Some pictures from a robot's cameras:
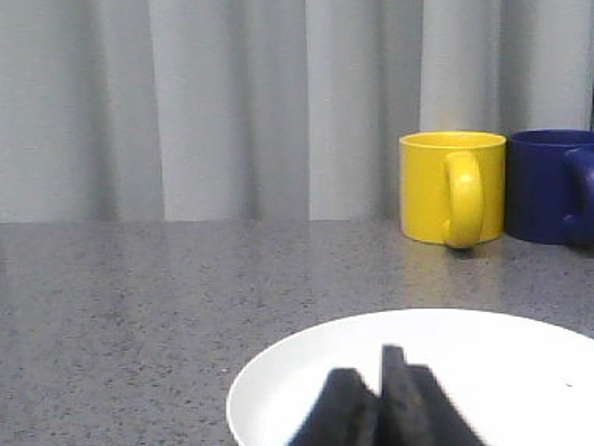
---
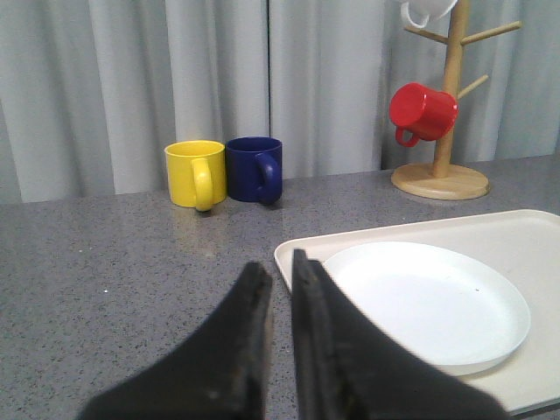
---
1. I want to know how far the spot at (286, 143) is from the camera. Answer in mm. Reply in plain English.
The spot at (286, 143) is at a depth of 720 mm.
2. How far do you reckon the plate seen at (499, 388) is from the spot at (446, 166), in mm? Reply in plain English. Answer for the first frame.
The distance from the plate seen at (499, 388) to the spot at (446, 166) is 254 mm.
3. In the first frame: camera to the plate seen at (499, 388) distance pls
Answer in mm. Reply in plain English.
The camera sees the plate seen at (499, 388) at a depth of 361 mm.
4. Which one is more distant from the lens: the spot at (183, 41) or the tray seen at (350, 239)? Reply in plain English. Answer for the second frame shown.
As for the spot at (183, 41) and the tray seen at (350, 239), the farther away is the spot at (183, 41).
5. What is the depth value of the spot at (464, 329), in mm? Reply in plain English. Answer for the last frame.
From the lens, the spot at (464, 329) is about 375 mm away.
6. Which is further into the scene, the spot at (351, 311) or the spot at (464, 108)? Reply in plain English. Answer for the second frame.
Seen from the camera, of the spot at (351, 311) and the spot at (464, 108) the further one is the spot at (464, 108).
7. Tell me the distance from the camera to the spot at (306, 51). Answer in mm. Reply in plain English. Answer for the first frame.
The depth of the spot at (306, 51) is 686 mm.
